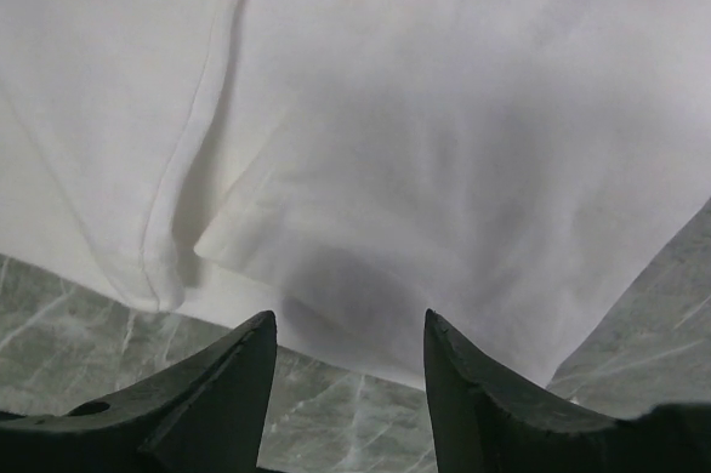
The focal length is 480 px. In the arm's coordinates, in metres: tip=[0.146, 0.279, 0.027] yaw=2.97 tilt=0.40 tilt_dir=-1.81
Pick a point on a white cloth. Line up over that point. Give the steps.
White cloth: pixel (481, 149)
Spot straight below the gripper: (349, 297)
Offset right in the picture: about 0.041 m
Offset up in the picture: about 0.050 m
Picture right, in the arm's axes = (cos(yaw), sin(yaw)) = (cos(2.97), sin(2.97)) = (-0.985, 0.171)
Picture up, in the arm's axes = (-sin(yaw), cos(yaw)) = (-0.171, -0.985)
Move = offset right * picture right + offset up * picture up = 0.041 * (-0.985, 0.171) + 0.050 * (-0.171, -0.985) = (-0.049, -0.042) m
Goal = tip + move = (0.146, 0.279) + (-0.049, -0.042) = (0.097, 0.237) m
Distance to move = sqrt((-0.049)^2 + (-0.042)^2) = 0.065 m
Lined up before moving (within 0.02 m)? 0.065 >= 0.02, so no
